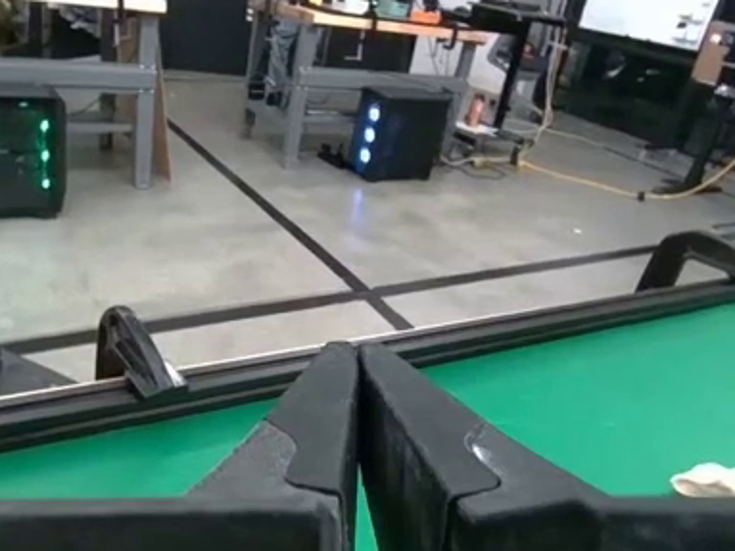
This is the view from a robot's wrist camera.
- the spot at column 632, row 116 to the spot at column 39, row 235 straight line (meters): 4.003
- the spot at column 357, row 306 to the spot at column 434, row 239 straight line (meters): 0.747
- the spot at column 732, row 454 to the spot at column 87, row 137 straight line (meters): 3.104
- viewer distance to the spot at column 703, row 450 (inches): 16.1
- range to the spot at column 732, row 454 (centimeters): 41.1
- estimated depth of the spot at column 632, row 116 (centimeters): 453.1
